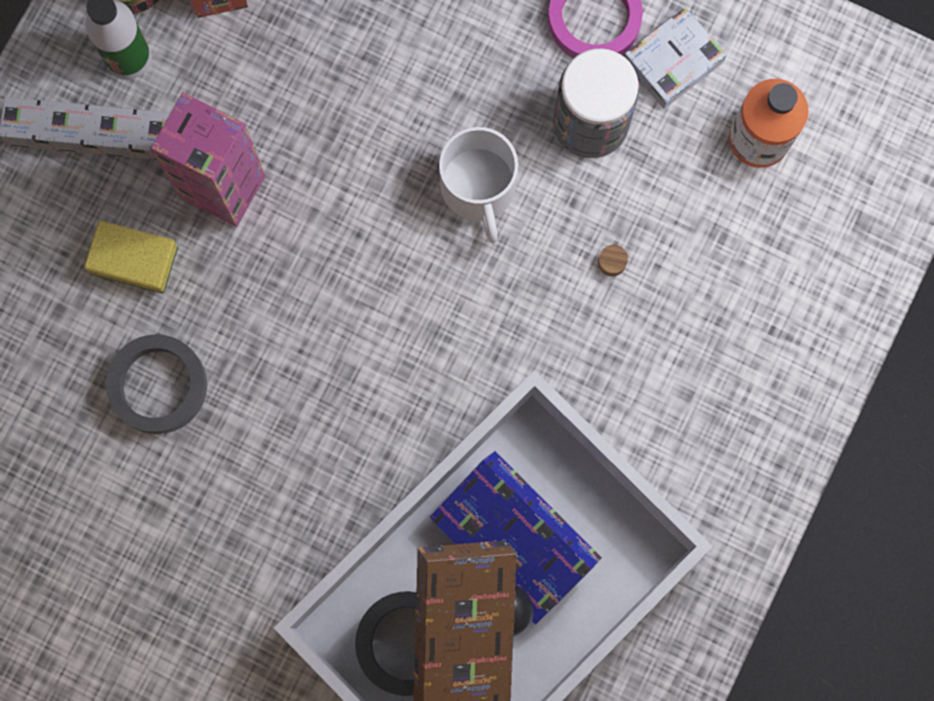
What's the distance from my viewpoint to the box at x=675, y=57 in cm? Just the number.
198
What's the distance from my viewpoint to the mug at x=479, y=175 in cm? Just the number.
198
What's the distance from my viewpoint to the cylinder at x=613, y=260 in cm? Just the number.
195
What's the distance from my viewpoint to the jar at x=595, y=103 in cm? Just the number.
186
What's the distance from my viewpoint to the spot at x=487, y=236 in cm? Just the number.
194
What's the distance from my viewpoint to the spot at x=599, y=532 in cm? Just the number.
192
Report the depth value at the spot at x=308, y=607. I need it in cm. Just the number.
183
